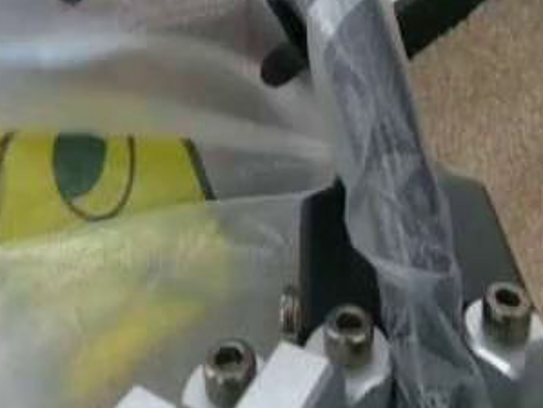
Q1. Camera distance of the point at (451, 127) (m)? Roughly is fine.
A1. 0.47 meters

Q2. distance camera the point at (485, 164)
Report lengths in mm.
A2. 442 millimeters

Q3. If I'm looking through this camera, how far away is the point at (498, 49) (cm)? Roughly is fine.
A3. 47 centimeters

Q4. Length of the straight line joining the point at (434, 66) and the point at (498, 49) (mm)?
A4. 54 millimeters

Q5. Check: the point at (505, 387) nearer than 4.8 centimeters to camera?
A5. No

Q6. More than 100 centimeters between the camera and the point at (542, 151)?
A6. No

